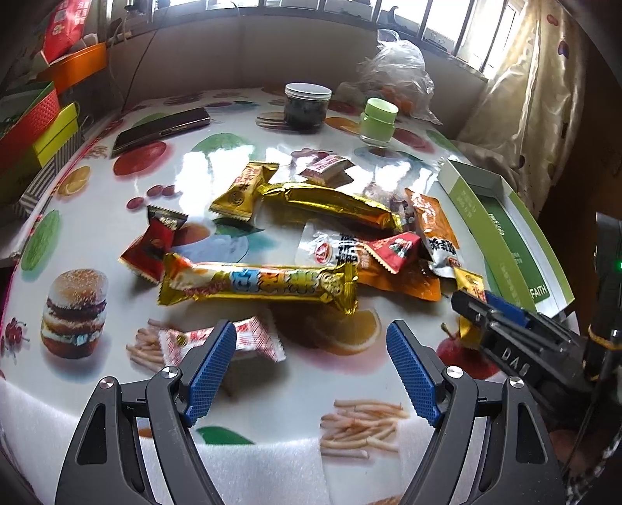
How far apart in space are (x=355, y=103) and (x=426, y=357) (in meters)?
0.525

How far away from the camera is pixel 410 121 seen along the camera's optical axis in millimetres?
440

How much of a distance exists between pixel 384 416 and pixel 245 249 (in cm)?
15.8

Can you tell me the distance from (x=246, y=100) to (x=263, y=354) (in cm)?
45.2

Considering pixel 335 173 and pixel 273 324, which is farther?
pixel 335 173

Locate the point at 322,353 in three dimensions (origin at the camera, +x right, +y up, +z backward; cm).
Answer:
(0.8, -6.0, -14.6)

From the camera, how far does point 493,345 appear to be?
95mm

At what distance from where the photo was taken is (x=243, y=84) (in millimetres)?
441

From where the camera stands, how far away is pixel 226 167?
23.8 cm

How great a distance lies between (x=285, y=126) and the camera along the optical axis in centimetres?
31.6

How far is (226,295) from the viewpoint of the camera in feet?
0.464

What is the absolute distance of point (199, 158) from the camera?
24.4 centimetres

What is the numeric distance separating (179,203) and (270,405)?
19.0 cm

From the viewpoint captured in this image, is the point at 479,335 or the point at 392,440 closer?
the point at 392,440

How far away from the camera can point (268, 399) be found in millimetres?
125

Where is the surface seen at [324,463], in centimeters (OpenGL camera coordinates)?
(0.9, -12.1, -10.4)

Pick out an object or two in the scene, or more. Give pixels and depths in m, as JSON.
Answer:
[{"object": "pink-and-white sachet", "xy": [253, 342], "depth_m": 0.128}]

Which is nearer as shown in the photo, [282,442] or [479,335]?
[282,442]
